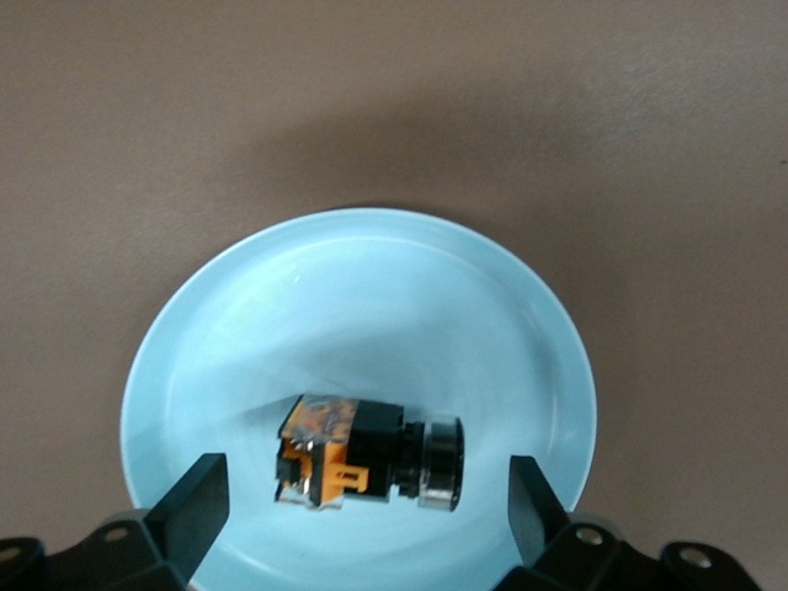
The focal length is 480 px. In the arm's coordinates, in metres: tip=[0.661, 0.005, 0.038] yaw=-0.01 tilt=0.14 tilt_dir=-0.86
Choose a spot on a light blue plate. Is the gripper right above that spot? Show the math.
Light blue plate: pixel (403, 308)
Going straight down, the gripper lands at: (367, 479)
Offset right in the image ≈ 0.016 m
Offset up in the image ≈ 0.053 m
Image right, in the arm's axes = (cos(yaw), sin(yaw)) = (cos(-0.01), sin(-0.01)) = (1.000, -0.010)
Image up, in the arm's axes = (-sin(yaw), cos(yaw)) = (0.010, 1.000)
Move = offset right · image right + offset up · image up = 0.016 · (1.000, -0.010) + 0.053 · (0.010, 1.000) = (0.017, 0.053) m
New position = tip + move = (0.661, 0.005) + (0.017, 0.053) = (0.678, 0.058) m
Length of the move = √(0.017² + 0.053²) = 0.056 m
Lined up (within 0.02 m)? 0.056 ≥ 0.02, so no
